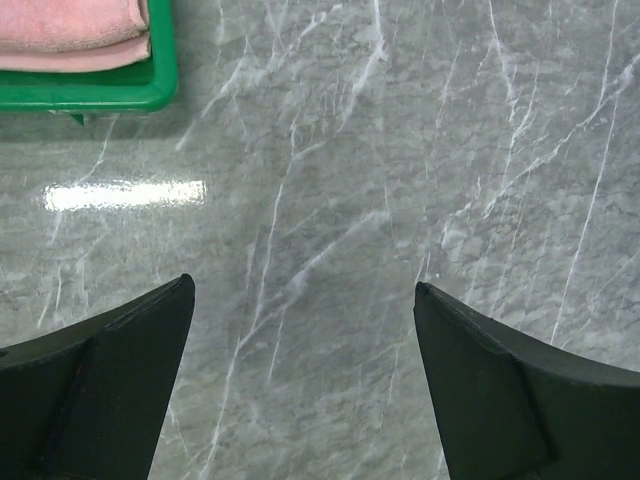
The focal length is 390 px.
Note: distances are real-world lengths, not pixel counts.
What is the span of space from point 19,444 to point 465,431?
0.094m

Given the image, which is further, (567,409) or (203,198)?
(203,198)

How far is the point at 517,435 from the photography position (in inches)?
2.83

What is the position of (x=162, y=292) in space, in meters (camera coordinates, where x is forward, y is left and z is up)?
(0.125, 0.050, -0.016)

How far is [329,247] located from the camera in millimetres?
307

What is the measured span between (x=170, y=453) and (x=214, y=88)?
0.875ft

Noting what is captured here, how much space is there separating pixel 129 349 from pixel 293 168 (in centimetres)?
21.6

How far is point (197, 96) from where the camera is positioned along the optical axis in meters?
0.277

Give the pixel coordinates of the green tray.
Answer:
(100, 95)

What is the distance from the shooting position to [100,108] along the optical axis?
0.208 m

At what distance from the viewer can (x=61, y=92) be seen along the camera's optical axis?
201 mm

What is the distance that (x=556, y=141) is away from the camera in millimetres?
361

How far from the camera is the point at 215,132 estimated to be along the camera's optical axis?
11.06 inches

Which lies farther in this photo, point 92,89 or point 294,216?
point 294,216

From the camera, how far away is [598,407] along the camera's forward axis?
51mm

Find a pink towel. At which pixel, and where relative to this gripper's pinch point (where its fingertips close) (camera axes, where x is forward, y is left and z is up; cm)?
[70,25], offset (7.6, 13.8, 14.4)

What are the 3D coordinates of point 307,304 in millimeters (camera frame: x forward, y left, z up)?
(305, 9, -48)

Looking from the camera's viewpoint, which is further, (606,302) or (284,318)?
(606,302)

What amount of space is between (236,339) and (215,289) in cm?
4.1
